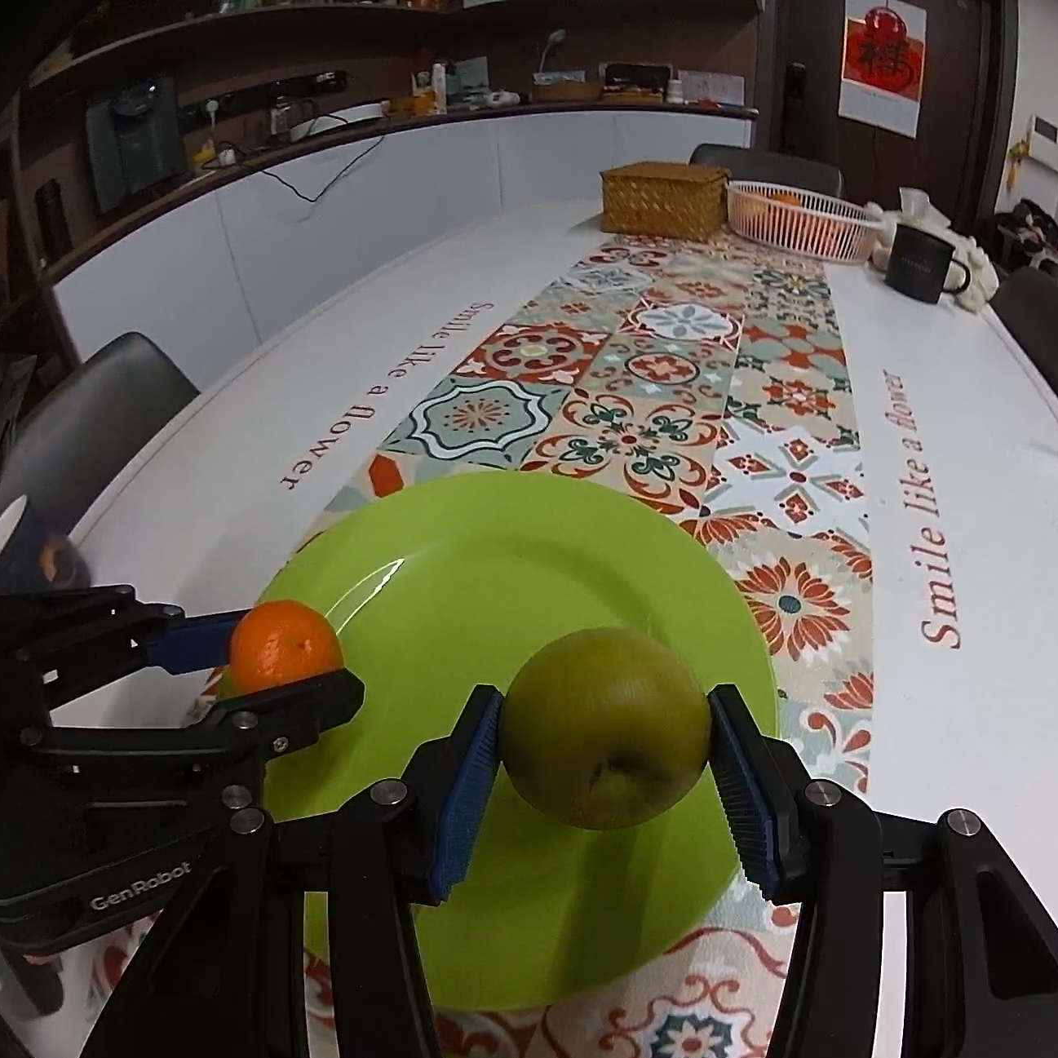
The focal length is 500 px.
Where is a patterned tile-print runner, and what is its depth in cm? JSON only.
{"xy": [671, 374], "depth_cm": 33.8}
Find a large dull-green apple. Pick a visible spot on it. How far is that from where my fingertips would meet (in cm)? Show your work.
Where the fingertips would meet: pixel (608, 700), depth ≈ 12.9 cm
Large dull-green apple: pixel (604, 738), depth ≈ 10.0 cm
Ahead = object depth - fingertip depth = 10.0 - 12.9 = -2.9 cm
Right of the fingertips ≈ -0.1 cm
Down from the fingertips ≈ 0.0 cm
Straight-line distance = sqrt(ahead^2 + right^2 + down^2) = sqrt((-2.9)^2 + (-0.1)^2 + 0.0^2) = 2.9 cm
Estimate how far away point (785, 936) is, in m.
0.13
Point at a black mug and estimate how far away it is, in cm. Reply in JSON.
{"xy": [921, 259], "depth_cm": 47.1}
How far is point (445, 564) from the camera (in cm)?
21.8
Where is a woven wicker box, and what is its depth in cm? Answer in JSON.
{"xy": [676, 201], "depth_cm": 55.4}
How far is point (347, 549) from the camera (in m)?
0.21
